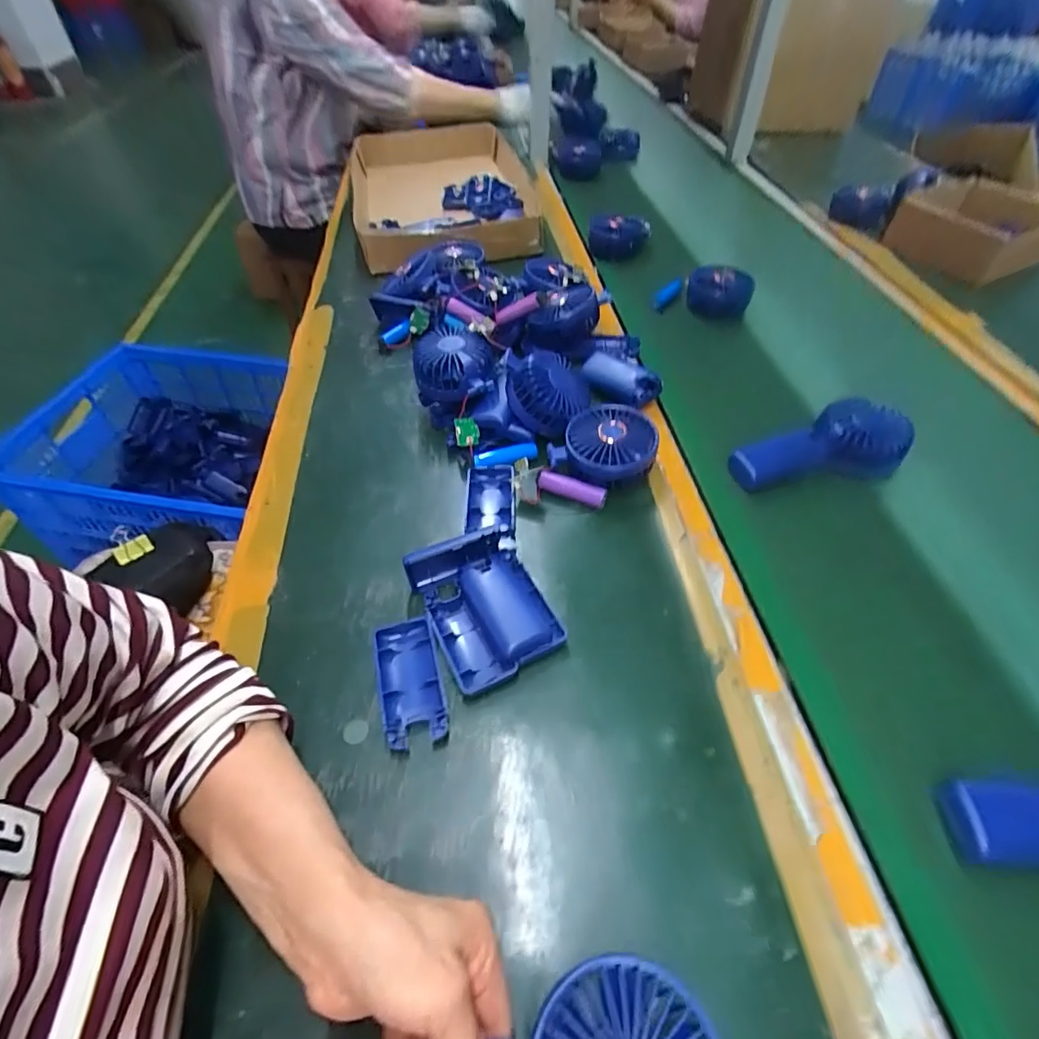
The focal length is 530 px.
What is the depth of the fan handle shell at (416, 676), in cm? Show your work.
Edge pixels: (413, 618), (434, 745)
Physical size: about 9.2 cm
Size in pixels = sqrt((434 - 413)^2 + (745 - 618)^2) = 129 px
Depth = focal length * physical size / size in pixels = 530 * 9.2 / 129 = 37.8 cm
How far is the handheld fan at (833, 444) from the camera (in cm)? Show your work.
Edge pixels: (730, 454), (915, 432)
Physical size: about 18.3 cm
Size in pixels = sqrt((915 - 730)^2 + (454 - 432)^2) = 186 px
Depth = focal length * physical size / size in pixels = 530 * 18.3 / 186 = 52.1 cm
